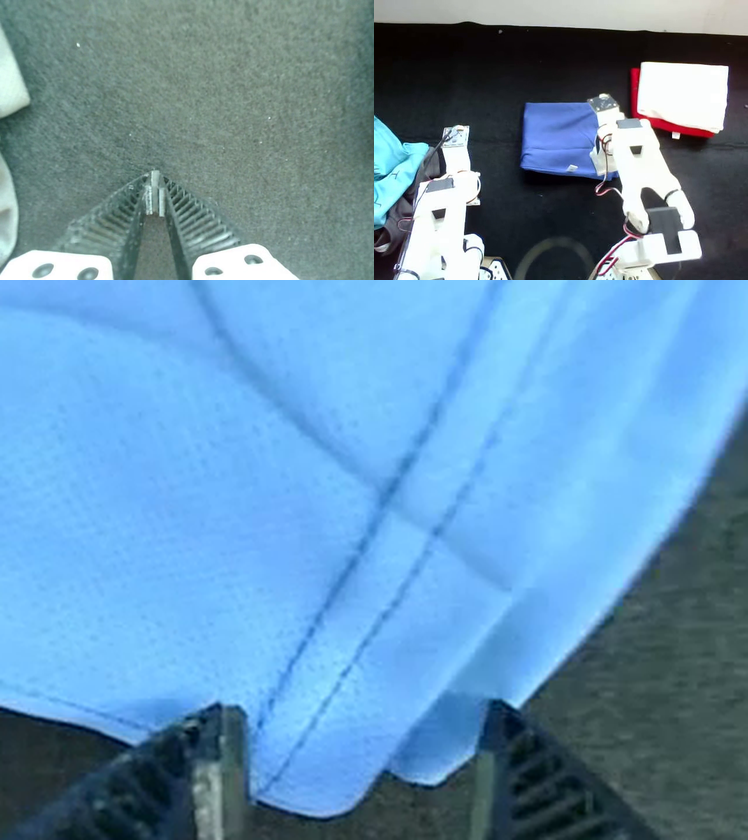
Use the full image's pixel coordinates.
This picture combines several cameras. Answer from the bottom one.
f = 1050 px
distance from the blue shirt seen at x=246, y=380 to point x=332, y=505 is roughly 0.018 m
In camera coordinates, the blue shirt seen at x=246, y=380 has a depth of 0.125 m.
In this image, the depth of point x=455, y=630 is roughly 0.135 m.
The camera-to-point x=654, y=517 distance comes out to 0.132 m.
